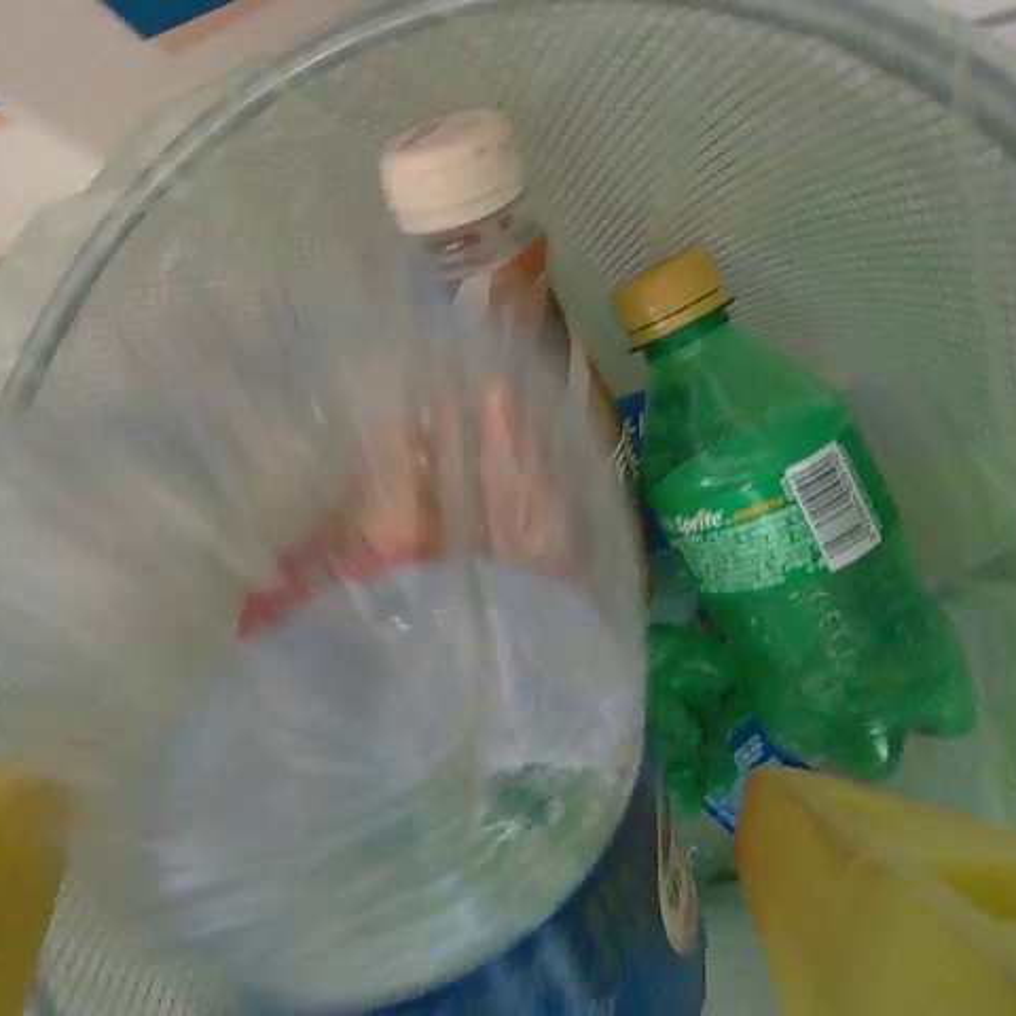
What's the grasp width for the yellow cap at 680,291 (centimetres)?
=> around 1.9 cm
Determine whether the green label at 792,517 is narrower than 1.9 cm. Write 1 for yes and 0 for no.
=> 0
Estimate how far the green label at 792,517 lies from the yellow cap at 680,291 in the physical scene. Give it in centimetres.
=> around 6.9 cm
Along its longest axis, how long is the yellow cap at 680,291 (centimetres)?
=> around 2.9 cm
